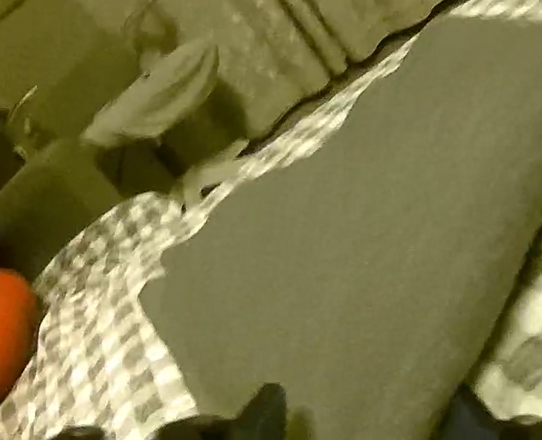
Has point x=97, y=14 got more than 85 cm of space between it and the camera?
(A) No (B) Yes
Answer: B
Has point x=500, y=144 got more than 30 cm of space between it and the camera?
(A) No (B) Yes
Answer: A
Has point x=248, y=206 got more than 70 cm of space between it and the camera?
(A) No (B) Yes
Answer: A
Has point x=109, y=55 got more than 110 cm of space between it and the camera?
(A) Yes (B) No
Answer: A
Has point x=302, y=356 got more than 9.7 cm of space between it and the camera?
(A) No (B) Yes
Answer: B
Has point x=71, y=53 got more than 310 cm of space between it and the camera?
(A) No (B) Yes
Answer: A
